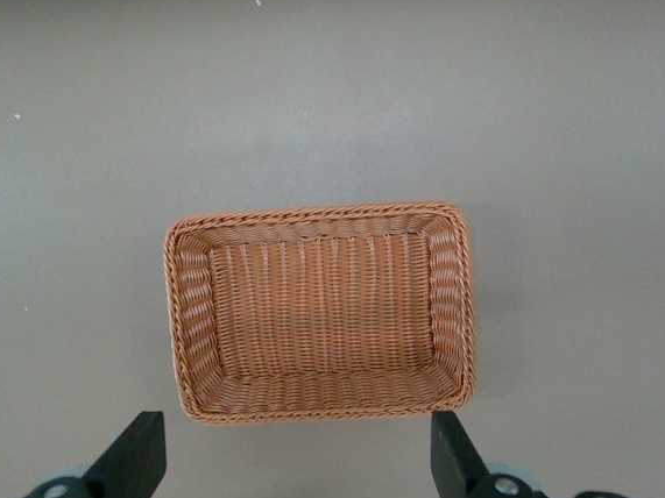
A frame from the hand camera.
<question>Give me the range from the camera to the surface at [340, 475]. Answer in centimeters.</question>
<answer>The depth is 58.3cm.</answer>
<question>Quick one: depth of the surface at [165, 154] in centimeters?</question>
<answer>That's 55.8cm.</answer>
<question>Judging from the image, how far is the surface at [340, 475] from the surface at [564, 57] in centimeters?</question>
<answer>~59.3cm</answer>
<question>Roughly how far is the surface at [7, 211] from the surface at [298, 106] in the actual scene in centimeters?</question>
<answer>Best guess: 39.3cm.</answer>
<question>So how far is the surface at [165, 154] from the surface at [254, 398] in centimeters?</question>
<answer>I get 31.9cm.</answer>
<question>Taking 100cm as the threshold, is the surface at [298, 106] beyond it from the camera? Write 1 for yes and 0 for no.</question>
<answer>0</answer>
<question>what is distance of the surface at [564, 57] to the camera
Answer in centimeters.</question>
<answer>I'd say 54.7cm.</answer>
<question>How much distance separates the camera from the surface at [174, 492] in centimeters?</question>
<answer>The depth is 58.6cm.</answer>
